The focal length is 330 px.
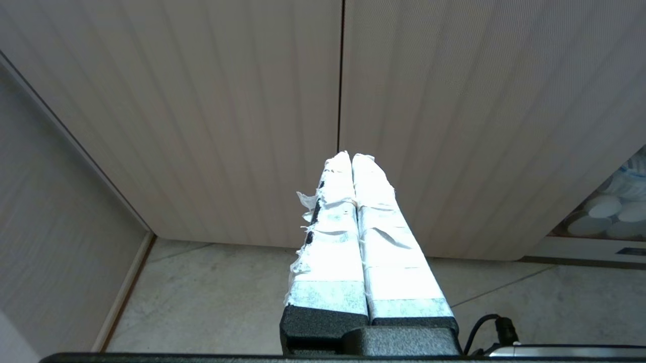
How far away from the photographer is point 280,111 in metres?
0.446

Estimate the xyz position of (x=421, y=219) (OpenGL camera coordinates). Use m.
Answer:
(0.189, -0.064, -0.633)

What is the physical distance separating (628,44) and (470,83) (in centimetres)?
15.2

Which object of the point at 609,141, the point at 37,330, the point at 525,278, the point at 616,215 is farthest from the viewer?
the point at 525,278

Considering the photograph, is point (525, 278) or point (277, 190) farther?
point (525, 278)

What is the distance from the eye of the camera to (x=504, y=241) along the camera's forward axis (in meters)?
0.675

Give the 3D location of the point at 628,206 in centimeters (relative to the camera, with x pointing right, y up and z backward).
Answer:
(61.0, -4.3, -65.1)

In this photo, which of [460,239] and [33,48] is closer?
[33,48]

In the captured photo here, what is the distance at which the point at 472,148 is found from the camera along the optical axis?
1.554 feet

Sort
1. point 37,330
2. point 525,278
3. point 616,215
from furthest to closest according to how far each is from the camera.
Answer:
point 525,278
point 616,215
point 37,330

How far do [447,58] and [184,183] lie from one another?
477 millimetres

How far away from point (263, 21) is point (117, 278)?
655 mm

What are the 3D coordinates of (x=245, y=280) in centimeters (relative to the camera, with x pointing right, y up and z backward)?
(-18.4, -22.3, -77.5)

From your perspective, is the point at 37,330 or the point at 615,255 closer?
the point at 37,330

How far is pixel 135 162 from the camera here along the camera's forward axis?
561mm

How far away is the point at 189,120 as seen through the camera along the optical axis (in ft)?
1.549

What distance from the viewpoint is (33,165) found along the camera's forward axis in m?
0.511

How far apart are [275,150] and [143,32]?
22.6 centimetres

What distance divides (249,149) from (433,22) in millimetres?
311

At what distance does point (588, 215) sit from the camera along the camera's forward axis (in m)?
0.680

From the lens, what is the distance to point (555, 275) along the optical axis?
2.538 feet

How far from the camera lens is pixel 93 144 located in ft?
1.746

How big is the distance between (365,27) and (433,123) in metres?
0.164
